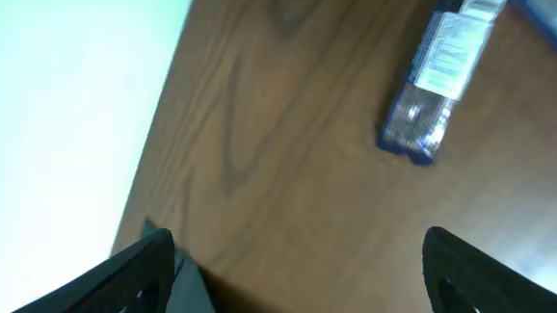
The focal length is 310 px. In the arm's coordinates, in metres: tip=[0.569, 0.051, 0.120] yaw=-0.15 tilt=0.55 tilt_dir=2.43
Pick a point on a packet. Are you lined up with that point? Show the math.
Packet: pixel (437, 73)
Going straight down, the gripper lands at: (385, 167)
Offset right in the image ~ 0.029 m
Offset up in the image ~ 0.059 m
Image right, in the arm's axes = (cos(yaw), sin(yaw)) = (cos(-0.15), sin(-0.15)) = (0.989, -0.149)
Image up, in the arm's axes = (-sin(yaw), cos(yaw)) = (0.149, 0.989)
Move = offset right * image right + offset up * image up = 0.029 * (0.989, -0.149) + 0.059 * (0.149, 0.989) = (0.037, 0.054) m
Goal = tip + move = (0.569, 0.051) + (0.037, 0.054) = (0.606, 0.105) m
Length of the move = sqrt(0.037**2 + 0.054**2) = 0.065 m
Lined up (within 0.02 m)? 0.065 >= 0.02, so no
